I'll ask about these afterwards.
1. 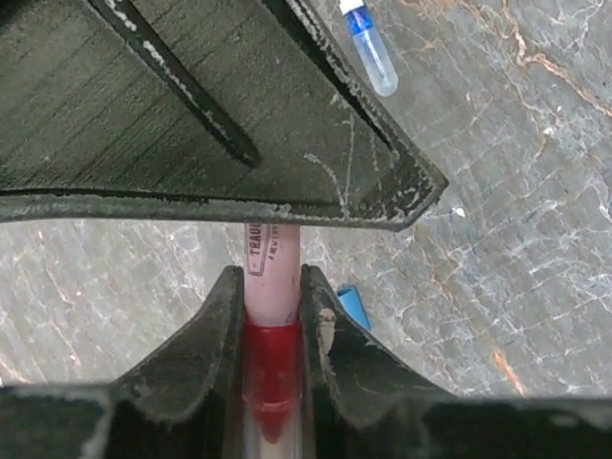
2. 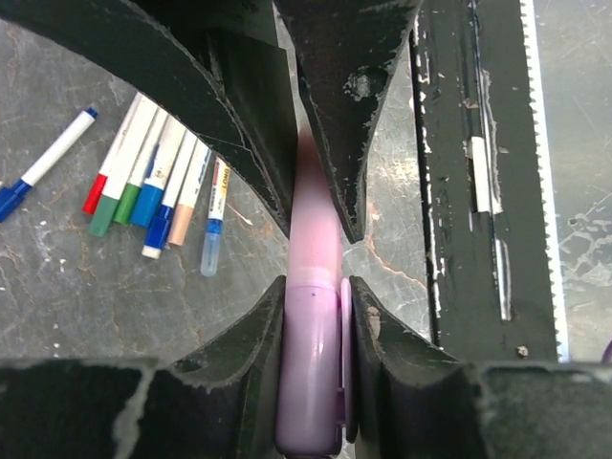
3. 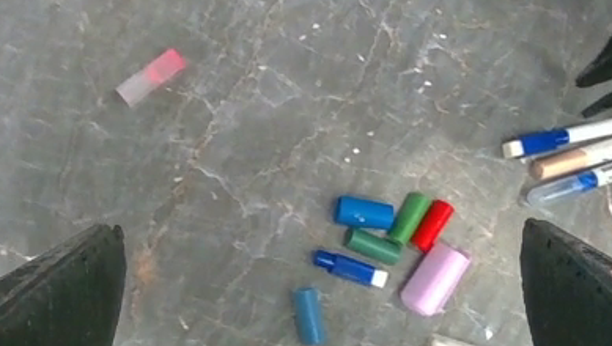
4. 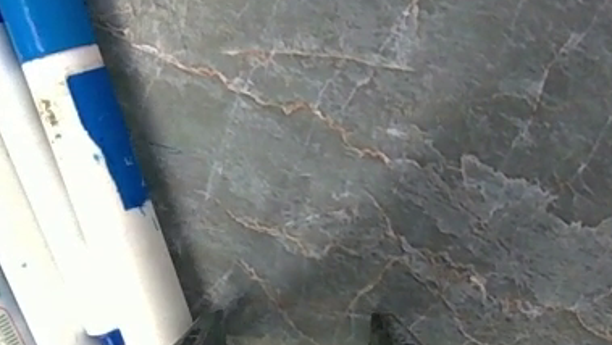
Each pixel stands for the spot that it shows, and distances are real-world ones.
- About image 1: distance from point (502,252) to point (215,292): 209 millimetres.
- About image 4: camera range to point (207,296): 154 millimetres.
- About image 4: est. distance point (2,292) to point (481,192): 106 millimetres.
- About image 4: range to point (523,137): 136 millimetres.
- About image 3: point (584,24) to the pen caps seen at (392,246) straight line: 190 millimetres.
